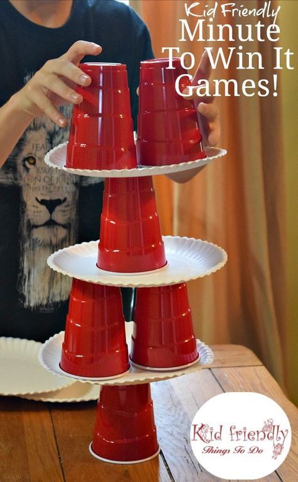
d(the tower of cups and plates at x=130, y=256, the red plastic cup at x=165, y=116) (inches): 6.8
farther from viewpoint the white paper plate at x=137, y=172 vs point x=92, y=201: point x=92, y=201
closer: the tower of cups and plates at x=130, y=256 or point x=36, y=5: tower of cups and plates at x=130, y=256
